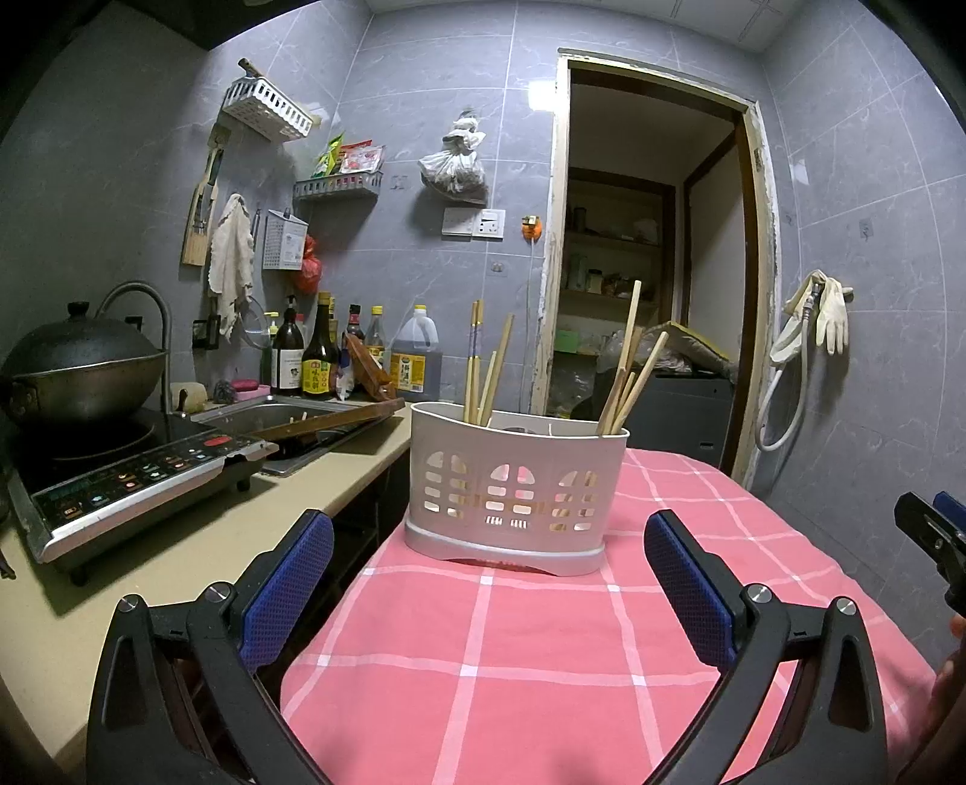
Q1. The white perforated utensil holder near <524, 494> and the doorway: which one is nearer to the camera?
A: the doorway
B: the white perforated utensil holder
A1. B

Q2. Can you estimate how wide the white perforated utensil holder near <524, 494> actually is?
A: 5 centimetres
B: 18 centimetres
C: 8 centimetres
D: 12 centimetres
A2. B

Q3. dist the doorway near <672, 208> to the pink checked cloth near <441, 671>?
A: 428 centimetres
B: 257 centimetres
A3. B

